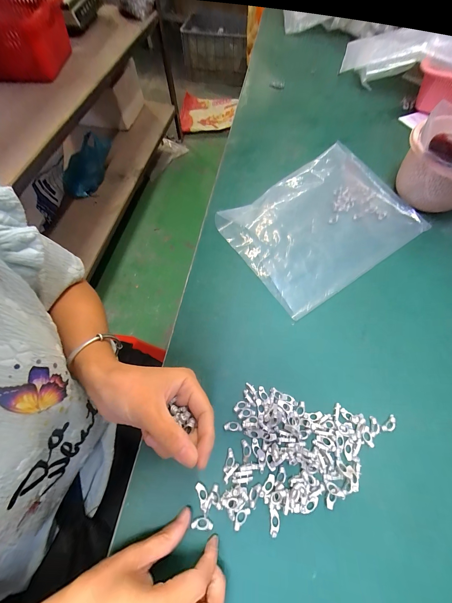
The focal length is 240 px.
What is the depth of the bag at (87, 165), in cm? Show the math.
Edge pixels: (99, 136), (74, 198)
True span ≈ 31.4 cm
Span in the image = sqrt((99 - 74)^2 + (198 - 136)^2) = 67 px
Distance = focal length * true span / span in the image = 240 * 31.4 / 67 = 112.5 cm
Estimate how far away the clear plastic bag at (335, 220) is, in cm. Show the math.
Edge pixels: (252, 270), (381, 179)
True span ≈ 24.0 cm
Span in the image = sqrt((381 - 252)^2 + (270 - 179)^2) = 158 px
Distance = focal length * true span / span in the image = 240 * 24.0 / 158 = 36.5 cm
